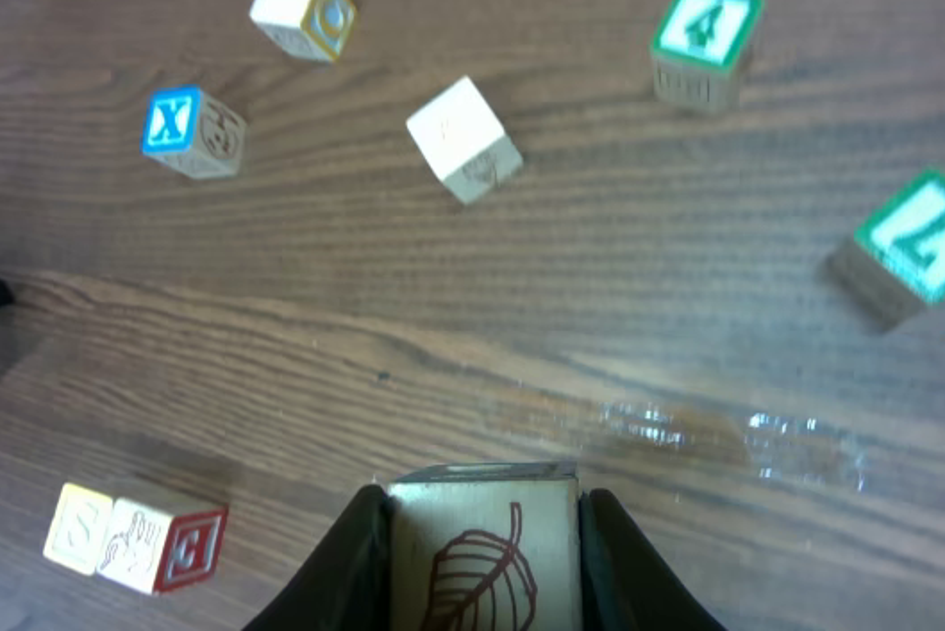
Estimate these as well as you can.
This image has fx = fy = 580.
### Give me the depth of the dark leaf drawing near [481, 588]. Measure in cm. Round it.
Roughly 8 centimeters

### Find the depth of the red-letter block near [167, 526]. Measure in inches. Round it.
Roughly 9 inches

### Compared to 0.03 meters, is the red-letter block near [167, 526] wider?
Yes

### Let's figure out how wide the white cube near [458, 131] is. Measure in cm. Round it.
Roughly 3 centimeters

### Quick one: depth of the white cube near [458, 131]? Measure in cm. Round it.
Roughly 22 centimeters

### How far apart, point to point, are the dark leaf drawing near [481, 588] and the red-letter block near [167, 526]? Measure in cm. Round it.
Roughly 19 centimeters

